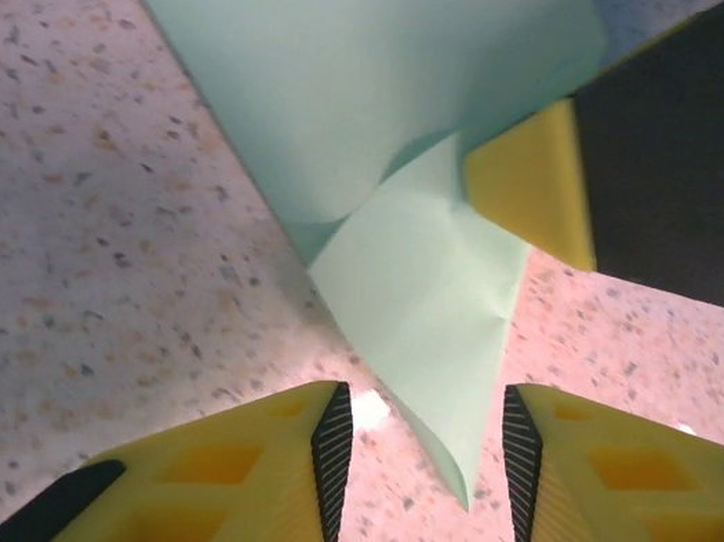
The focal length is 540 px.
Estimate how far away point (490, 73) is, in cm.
15.5
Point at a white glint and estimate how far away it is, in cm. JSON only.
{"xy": [370, 410], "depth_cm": 13.8}
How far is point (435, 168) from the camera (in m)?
0.15
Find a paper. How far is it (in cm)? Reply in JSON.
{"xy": [355, 24], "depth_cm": 13.5}
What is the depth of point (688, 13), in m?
0.20
